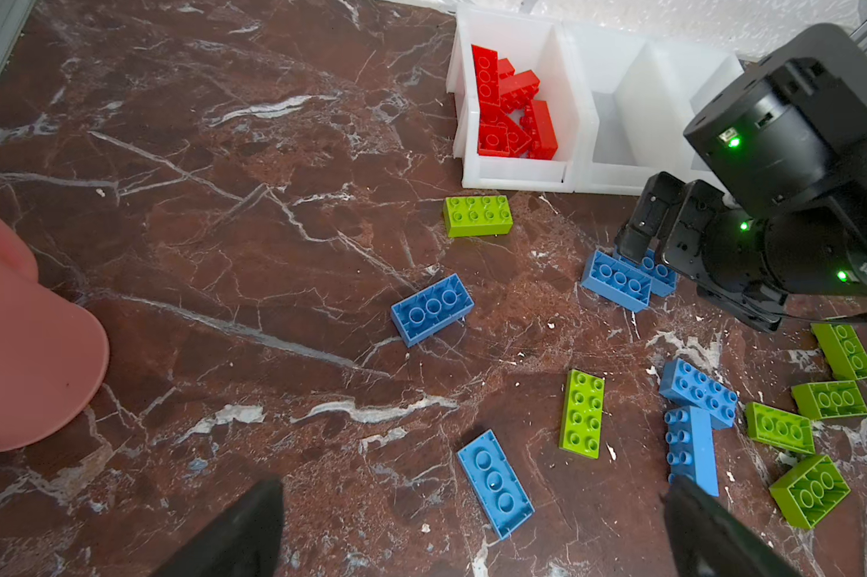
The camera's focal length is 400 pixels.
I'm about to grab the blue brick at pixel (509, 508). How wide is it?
Approximately 3.2 cm
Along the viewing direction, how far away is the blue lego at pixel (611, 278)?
Approximately 39.3 cm
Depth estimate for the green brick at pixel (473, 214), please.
Approximately 38.3 cm
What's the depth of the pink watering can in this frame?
Approximately 20.6 cm
